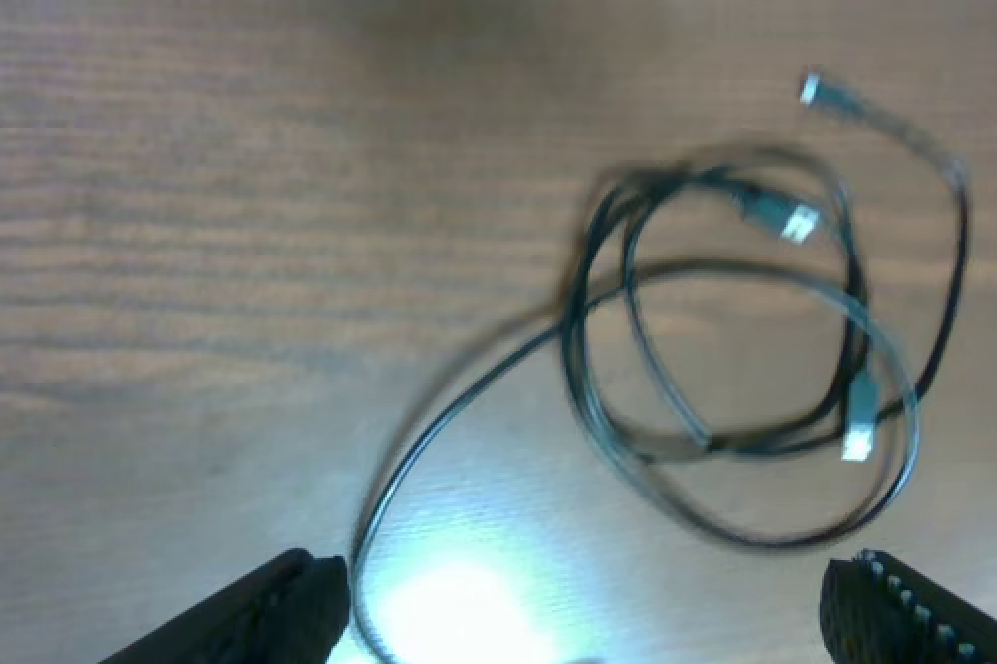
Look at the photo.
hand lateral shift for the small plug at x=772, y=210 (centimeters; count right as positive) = 9
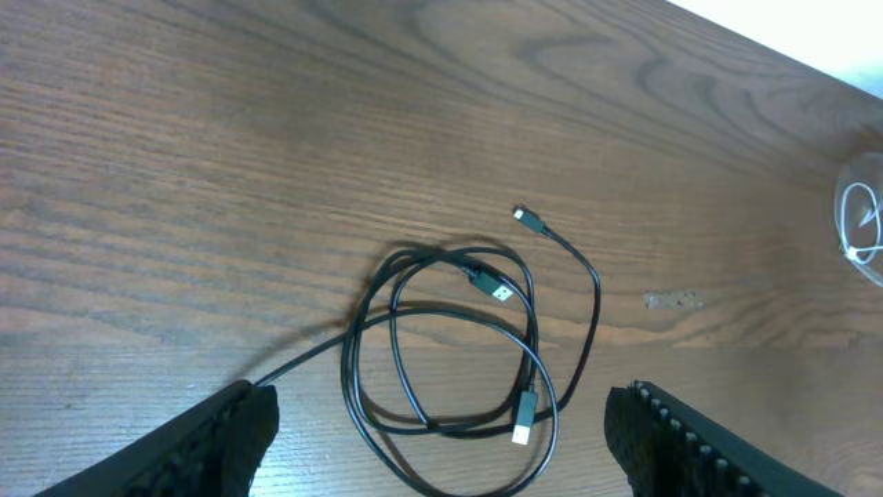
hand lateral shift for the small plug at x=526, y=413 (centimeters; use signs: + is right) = 6
